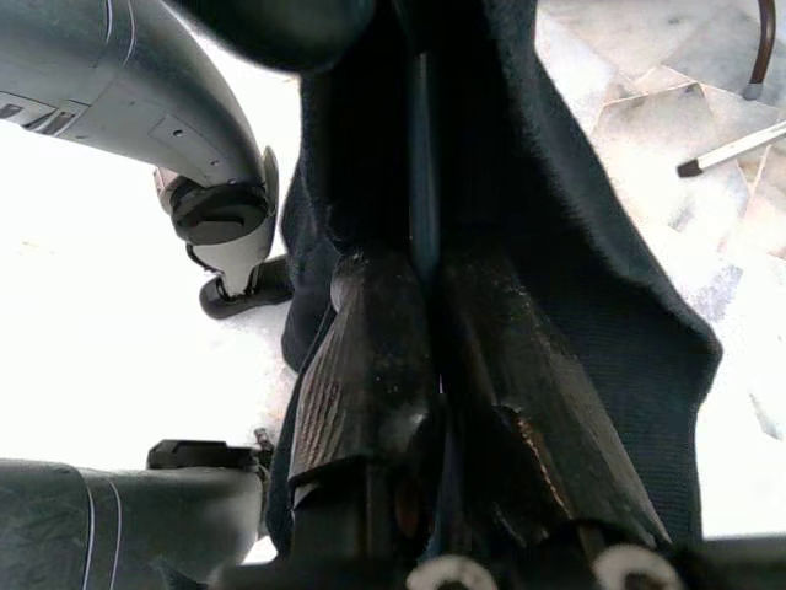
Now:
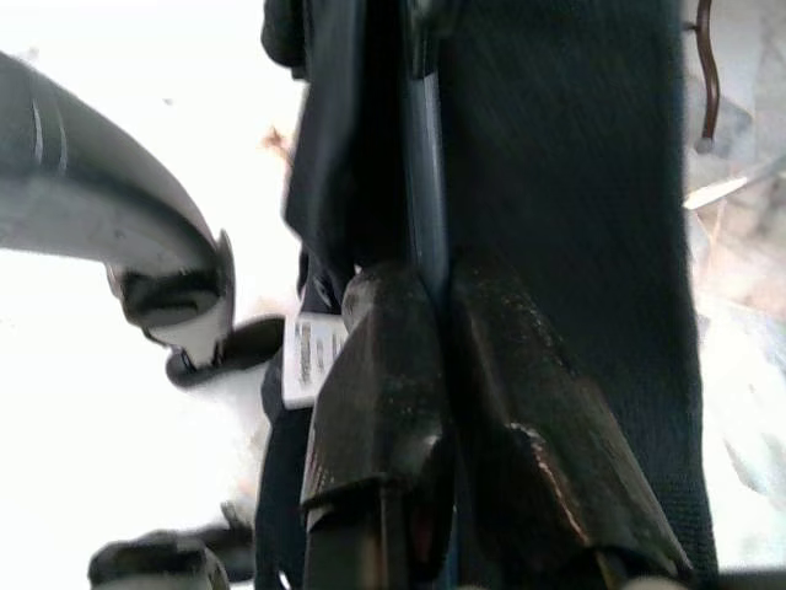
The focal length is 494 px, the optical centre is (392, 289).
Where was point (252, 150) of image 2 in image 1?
[283, 85]
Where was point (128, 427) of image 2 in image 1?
[163, 353]
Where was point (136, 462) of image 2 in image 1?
[171, 387]
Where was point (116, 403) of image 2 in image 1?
[150, 330]
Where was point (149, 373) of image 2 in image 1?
[182, 302]
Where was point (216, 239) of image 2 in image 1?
[262, 155]
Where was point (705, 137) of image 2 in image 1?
[754, 82]
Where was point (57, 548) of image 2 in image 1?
[99, 462]
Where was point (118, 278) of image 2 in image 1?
[168, 187]
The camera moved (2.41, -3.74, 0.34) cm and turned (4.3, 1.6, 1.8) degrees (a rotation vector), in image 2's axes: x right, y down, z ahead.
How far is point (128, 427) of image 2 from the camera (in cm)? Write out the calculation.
In image 1: (163, 353)
Lens distortion: small
Without the rotation = (163, 353) rotated by (-4.3, -1.6, -1.8) degrees = (146, 400)
Disparity in y = 400 − 427 = -27 px
Pixels from centre = 400 − 289 = 111 px
Depth = (focal length × move down − pixels from centre × move ahead) ÷ disparity = (494 × (-3.74) − 111 × 0.34) ÷ (-27) = (-1847.56 − 37.74) ÷ (-27) = -1885.3 ÷ (-27) = 69.8 cm
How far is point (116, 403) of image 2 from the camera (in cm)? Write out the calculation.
In image 1: (150, 330)
Lens distortion: small
Without the rotation = (150, 330) rotated by (-4.3, -1.6, -1.8) degrees = (132, 377)
Disparity in y = 377 − 403 = -26 px
Pixels from centre = 377 − 289 = 88 px
Depth = (focal length × move down − pixels from centre × move ahead) ÷ disparity = (494 × (-3.74) − 88 × 0.34) ÷ (-26) = (-1847.56 − 29.92) ÷ (-26) = -1877.48 ÷ (-26) = 72.2 cm
